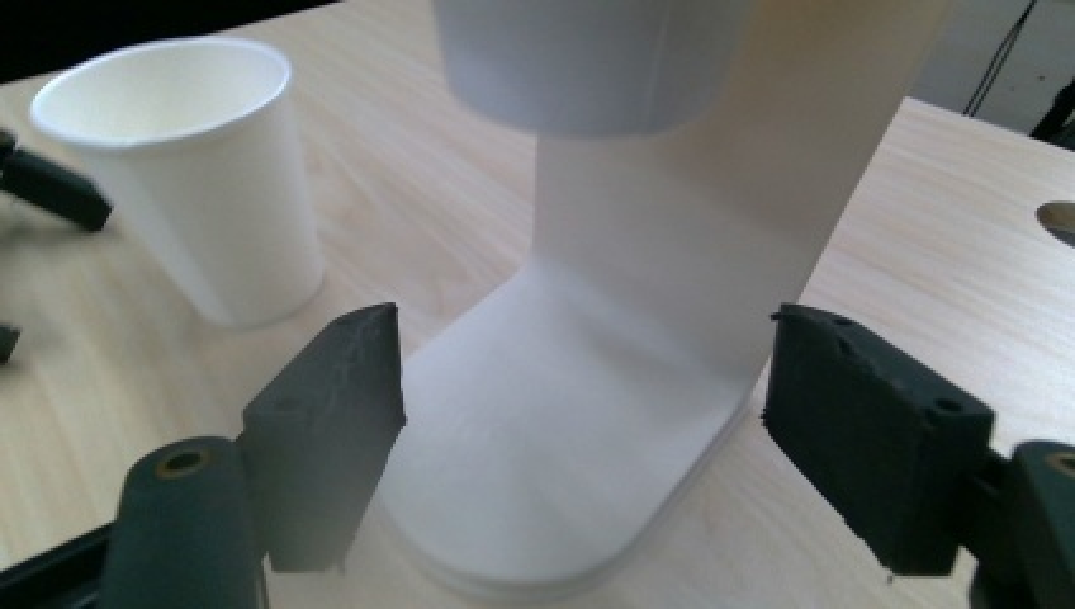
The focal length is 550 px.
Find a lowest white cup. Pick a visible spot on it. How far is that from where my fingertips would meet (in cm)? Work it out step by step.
Where the fingertips would meet: at (579, 346), depth ≈ 11.2 cm
Lowest white cup: at (168, 112), depth ≈ 21.0 cm
Forward = object depth − fingertip depth = 21.0 − 11.2 = 9.8 cm
Right of the fingertips ≈ -15.0 cm
Down from the fingertips ≈ -8.2 cm
Distance = √(forward² + right² + down²) = √(9.8² + (-15.0)² + (-8.2)²) = 19.7 cm
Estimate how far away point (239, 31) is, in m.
0.45
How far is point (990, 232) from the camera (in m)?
0.27
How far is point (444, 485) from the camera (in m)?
0.17
